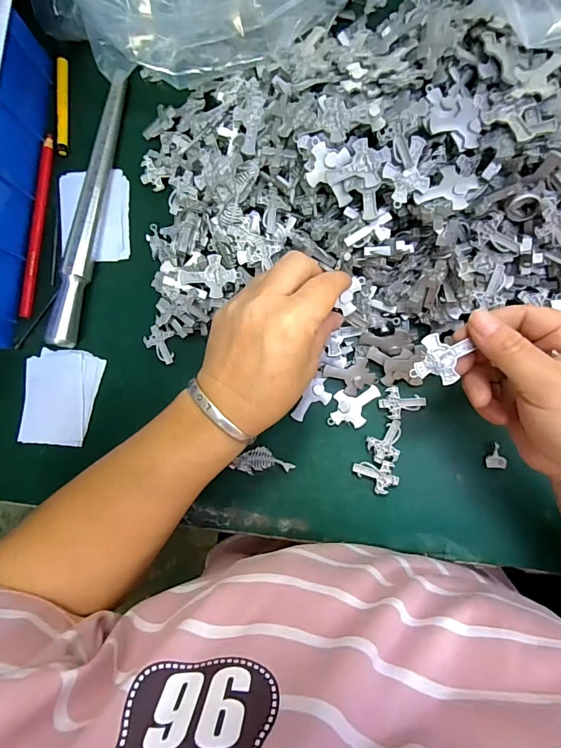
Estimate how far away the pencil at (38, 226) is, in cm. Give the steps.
Opposite edges: (50, 134), (24, 319)
Actual span across the line of sight ≈ 16.2 cm
Apparent span = sqrt((50 - 24)^2 + (319 - 134)^2) = 187 px
Focal length ≈ 400 px
Distance = focal length * actual span / apparent span = 400 * 16.2 / 187 = 34.7 cm
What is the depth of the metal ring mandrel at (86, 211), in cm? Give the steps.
Opposite edges: (119, 73), (59, 348)
Actual span across the line of sight ≈ 23.7 cm
Apparent span = sqrt((119 - 59)^2 + (348 - 73)^2) = 281 px
Distance = focal length * actual span / apparent span = 400 * 23.7 / 281 = 33.7 cm
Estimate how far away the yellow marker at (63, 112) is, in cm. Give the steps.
Opposite edges: (62, 57), (62, 156)
Actual span across the line of sight ≈ 8.8 cm
Apparent span = 156 - 57 = 99 px
Distance = focal length * actual span / apparent span = 400 * 8.8 / 99 = 35.6 cm
